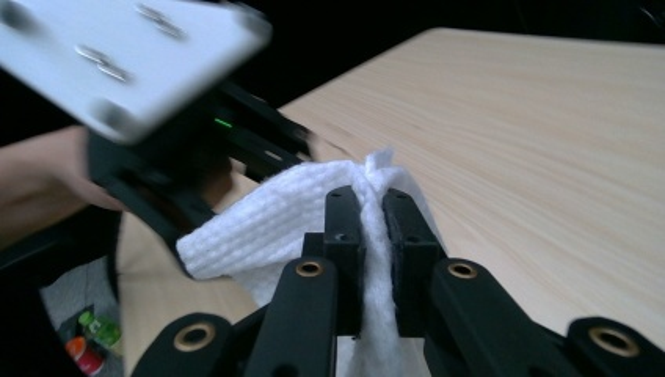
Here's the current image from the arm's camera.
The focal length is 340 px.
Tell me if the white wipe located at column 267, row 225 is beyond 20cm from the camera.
No

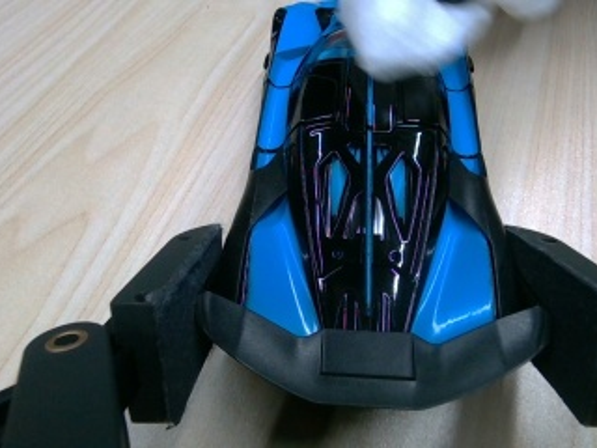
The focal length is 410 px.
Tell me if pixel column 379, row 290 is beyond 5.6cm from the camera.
Yes

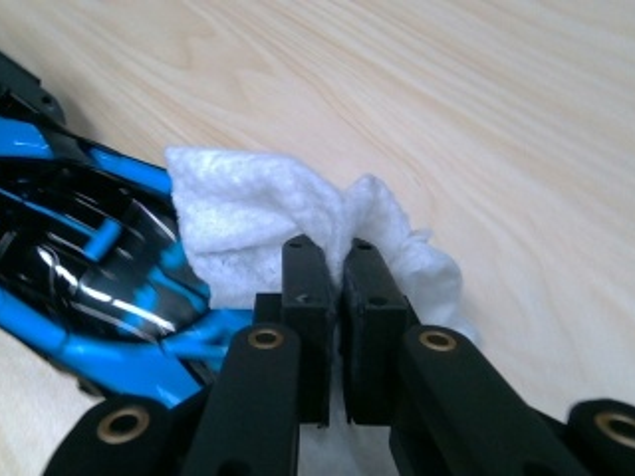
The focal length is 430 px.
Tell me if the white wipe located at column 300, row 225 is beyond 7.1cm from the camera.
Yes

